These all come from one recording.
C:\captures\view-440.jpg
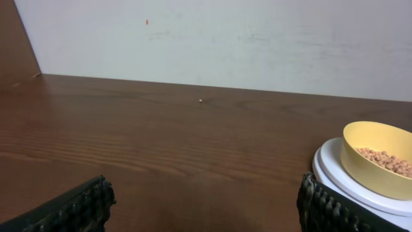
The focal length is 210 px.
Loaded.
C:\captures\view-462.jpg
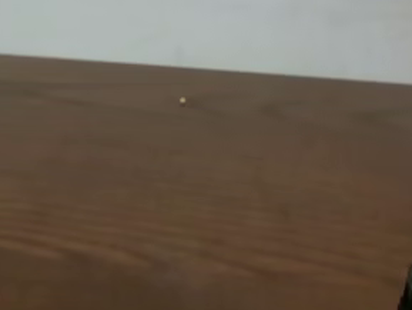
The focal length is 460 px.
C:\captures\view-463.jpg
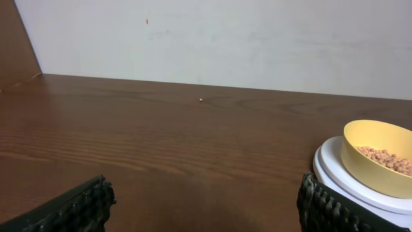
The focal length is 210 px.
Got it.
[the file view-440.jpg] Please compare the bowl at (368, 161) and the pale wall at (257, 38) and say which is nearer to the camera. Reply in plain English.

Pretty sure it's the bowl.

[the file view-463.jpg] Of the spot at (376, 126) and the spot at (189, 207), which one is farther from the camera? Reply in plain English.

The spot at (376, 126) is further.

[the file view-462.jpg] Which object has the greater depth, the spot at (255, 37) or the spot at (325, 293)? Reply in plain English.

The spot at (255, 37), I'd say.

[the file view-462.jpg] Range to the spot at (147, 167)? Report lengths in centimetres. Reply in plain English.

41.7 cm from the camera.

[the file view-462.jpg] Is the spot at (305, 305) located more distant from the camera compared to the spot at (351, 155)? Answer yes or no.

no

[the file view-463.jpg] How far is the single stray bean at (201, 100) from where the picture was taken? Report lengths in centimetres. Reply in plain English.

Depth: 52.8 cm.

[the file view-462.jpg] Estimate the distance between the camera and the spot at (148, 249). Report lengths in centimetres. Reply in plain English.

33.4 cm from the camera.

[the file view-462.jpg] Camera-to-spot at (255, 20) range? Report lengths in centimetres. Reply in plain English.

57.0 cm from the camera.

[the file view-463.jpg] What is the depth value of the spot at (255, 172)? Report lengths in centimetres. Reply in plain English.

Roughly 32.9 cm from the viewpoint.

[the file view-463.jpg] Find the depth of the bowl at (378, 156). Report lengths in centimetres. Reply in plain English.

Close to 29.5 cm.

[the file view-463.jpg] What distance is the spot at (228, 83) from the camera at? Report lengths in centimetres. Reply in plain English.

Around 60.6 cm.

